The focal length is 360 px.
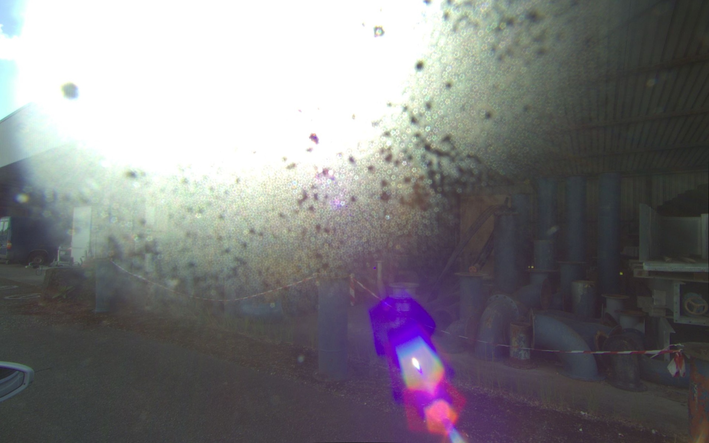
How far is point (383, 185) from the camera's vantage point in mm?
19848

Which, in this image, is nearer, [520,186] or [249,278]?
[249,278]

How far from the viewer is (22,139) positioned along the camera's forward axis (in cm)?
1244

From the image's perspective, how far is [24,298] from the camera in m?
8.25

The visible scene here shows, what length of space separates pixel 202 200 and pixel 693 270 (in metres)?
11.6

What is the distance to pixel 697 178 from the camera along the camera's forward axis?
44.0ft

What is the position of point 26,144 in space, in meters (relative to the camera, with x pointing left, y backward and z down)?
(11.05, -12.17, -2.71)

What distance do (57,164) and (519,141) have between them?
23628mm

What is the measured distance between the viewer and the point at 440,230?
18899 mm

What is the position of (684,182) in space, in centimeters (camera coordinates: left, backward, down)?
(-1240, -1363, -166)

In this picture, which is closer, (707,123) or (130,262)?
(130,262)

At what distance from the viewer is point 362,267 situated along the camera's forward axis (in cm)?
950

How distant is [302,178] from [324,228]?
416cm

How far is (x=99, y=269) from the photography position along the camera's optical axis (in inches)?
274

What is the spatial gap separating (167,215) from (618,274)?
11098mm

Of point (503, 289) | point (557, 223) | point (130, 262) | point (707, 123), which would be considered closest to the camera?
point (503, 289)

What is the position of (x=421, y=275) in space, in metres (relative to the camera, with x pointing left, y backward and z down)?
(-1.97, -10.77, 1.34)

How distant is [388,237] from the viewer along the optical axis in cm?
2064

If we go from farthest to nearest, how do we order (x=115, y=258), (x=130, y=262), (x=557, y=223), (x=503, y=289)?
(x=130, y=262) > (x=115, y=258) > (x=557, y=223) > (x=503, y=289)

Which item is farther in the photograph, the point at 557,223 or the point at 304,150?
the point at 304,150

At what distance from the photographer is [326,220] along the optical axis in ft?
54.8

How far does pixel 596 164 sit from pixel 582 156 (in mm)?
1535

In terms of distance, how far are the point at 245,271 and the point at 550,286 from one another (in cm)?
527
